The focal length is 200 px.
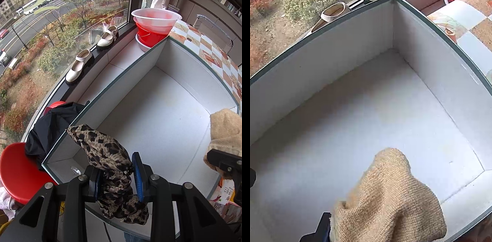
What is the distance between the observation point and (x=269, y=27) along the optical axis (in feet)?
6.082

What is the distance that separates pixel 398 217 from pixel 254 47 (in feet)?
7.557

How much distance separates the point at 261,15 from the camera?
1.957 metres

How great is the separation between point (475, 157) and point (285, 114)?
0.243 m

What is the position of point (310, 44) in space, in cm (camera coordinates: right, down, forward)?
(-5.3, -7.2, 17.0)

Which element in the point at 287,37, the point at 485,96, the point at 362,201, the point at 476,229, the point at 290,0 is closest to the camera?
the point at 362,201

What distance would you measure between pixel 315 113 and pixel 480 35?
27.5 centimetres

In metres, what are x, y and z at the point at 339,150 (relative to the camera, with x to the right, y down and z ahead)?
(-0.037, 0.034, 0.232)

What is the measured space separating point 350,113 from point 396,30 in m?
0.114

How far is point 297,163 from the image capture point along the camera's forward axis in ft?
0.761

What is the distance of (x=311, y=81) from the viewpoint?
0.732 ft

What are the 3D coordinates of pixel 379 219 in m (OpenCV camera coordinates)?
(0.004, 0.040, 0.075)

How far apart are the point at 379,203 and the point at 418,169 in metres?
0.148

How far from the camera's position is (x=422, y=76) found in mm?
241

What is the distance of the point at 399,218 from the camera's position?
7.4 cm

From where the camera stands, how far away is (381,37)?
228mm

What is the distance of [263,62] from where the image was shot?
1.737 m

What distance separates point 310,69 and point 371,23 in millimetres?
79

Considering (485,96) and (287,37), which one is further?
(287,37)

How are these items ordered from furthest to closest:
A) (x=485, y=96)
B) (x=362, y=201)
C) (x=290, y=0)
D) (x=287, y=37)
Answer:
(x=290, y=0)
(x=287, y=37)
(x=485, y=96)
(x=362, y=201)

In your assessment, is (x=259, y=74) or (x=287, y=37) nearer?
(x=259, y=74)

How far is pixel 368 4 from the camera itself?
169 millimetres
